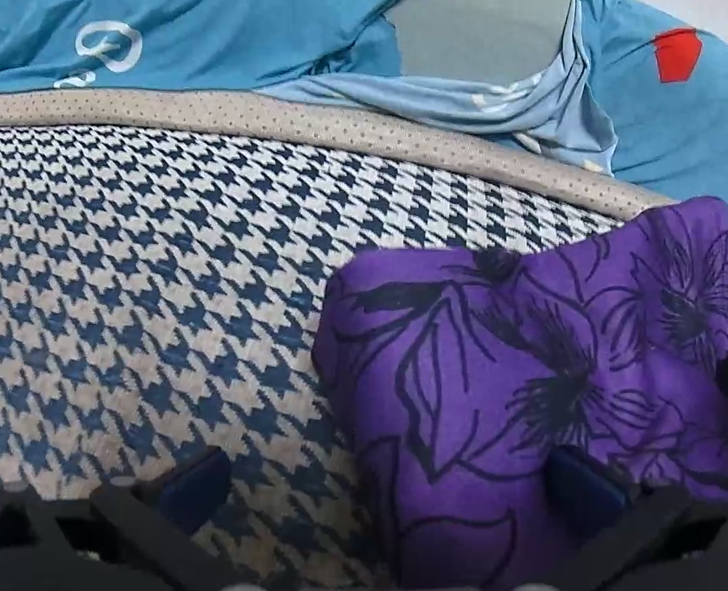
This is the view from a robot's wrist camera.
Input: How far are pixel <475, 294> and the houndstooth mattress located at <77, 289> from each other? Give it in centimetres. Roughly is fine.
Output: Straight line: 20 cm.
Input: Which one is closer up, pixel <62, 40> or the houndstooth mattress located at <77, 289>?
Output: the houndstooth mattress located at <77, 289>
Input: Find the real distance, not the image one, between pixel <649, 465> and pixel <682, 395>. Give it in centimetres. Roughly is fine.
Output: That's roughly 4 cm.
Input: camera to pixel <562, 251> distance pls
Give it in centimetres. Roughly is fine.
Output: 21 cm.
Input: which is nearer, pixel <648, 119> or pixel <475, 294>
Output: Pixel <475, 294> is closer.
Input: Which is closer to where the photo was taken from, pixel <649, 465> or pixel <353, 489>?
Output: Pixel <649, 465> is nearer the lens.
Input: how far pixel <562, 251> from pixel <353, 489>
Give it in centimetres. Roughly is fine.
Output: The distance is about 14 cm.
